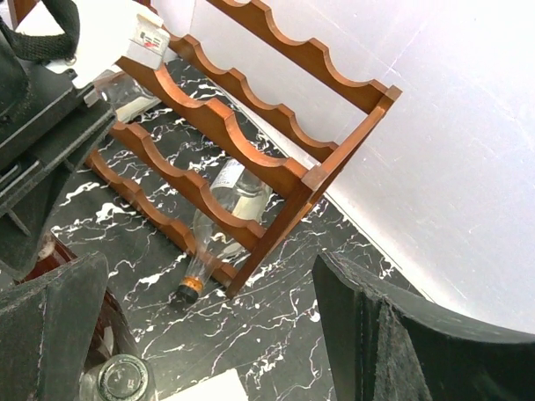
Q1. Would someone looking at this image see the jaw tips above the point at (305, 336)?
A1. yes

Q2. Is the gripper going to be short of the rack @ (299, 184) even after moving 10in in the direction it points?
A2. no

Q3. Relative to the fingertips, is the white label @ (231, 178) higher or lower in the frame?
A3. higher

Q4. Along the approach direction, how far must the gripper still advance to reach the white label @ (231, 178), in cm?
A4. ~32.1cm

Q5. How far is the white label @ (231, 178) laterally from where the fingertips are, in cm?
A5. right by 1.3cm

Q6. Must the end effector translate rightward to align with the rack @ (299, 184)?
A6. yes

